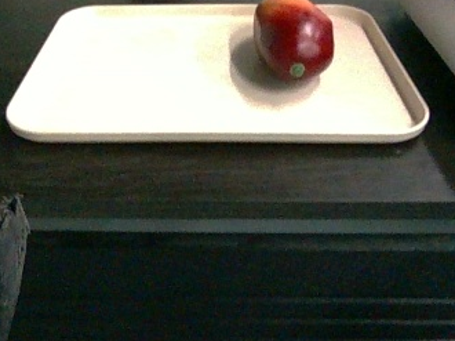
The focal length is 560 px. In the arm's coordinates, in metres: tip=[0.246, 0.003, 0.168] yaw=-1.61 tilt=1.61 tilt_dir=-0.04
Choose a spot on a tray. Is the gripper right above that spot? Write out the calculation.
Tray: pixel (128, 72)
Where the gripper would land: below the image
Error right in the image ≈ -0.069 m
Error up in the image ≈ 0.346 m
Image right, in the arm's axes = (cos(yaw), sin(yaw)) = (cos(-1.61), sin(-1.61)) = (-0.039, -0.999)
Image up, in the arm's axes = (-sin(yaw), cos(yaw)) = (0.999, -0.039)
Move = error right × image right + error up × image up = -0.069 × (-0.039, -0.999) + 0.346 × (0.999, -0.039) = (0.348, 0.055) m
New position = tip + move = (0.246, 0.003) + (0.348, 0.055) = (0.594, 0.058) m
Length of the move = √(0.348² + 0.055²) = 0.352 m
Lined up (within 0.02 m)? 0.352 ≥ 0.02, so no
